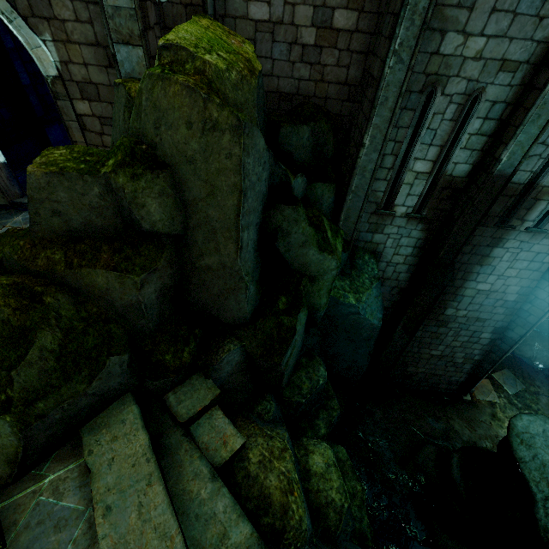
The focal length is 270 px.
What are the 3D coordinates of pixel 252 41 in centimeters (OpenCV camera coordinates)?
(-51, -539, 635)

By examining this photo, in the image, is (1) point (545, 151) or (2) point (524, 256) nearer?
(1) point (545, 151)

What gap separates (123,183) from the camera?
12.9 feet

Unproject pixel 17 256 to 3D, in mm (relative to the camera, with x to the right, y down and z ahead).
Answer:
(-3810, -261, 4070)

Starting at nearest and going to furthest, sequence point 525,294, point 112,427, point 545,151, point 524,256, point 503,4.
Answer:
point 112,427
point 503,4
point 545,151
point 524,256
point 525,294

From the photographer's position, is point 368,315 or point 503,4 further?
point 368,315

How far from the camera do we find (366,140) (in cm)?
613

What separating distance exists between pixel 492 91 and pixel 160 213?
718 centimetres

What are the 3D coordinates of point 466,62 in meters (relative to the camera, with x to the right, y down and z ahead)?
(3.84, -4.26, 5.50)

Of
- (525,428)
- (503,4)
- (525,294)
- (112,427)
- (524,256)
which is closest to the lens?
(112,427)

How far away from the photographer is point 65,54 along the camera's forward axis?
5676 mm

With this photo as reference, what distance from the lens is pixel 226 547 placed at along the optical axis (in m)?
3.53

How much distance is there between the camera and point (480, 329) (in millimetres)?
10578

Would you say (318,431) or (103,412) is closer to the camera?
(103,412)

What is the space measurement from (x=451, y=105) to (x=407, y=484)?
12.4 meters

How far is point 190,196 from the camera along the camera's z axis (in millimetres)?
4355

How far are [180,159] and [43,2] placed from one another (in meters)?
4.54

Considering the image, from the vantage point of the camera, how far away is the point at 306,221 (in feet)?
18.4

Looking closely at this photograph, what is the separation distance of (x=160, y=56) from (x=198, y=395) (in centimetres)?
565

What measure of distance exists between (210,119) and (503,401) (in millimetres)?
17146

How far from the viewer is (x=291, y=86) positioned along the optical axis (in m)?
6.88

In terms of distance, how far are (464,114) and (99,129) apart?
8.65 m

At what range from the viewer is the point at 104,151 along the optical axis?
174 inches
